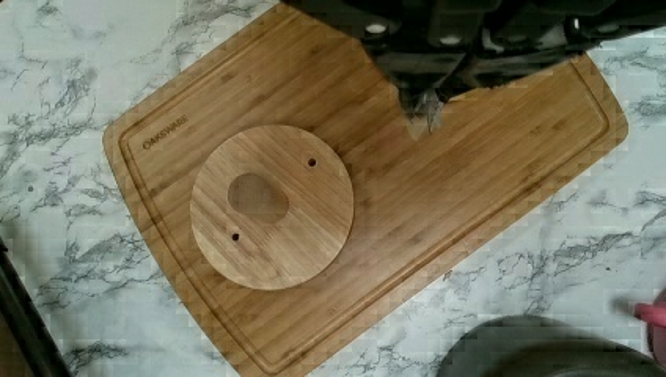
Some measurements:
Input: Before I do anything, I need to know how wide the round wooden stand near (270,208) is. [centimetres] Just the number.
Output: 13.8
Input: depth from camera for the wooden cutting board near (486,181)
[centimetres] Just the number.
Output: 42.1
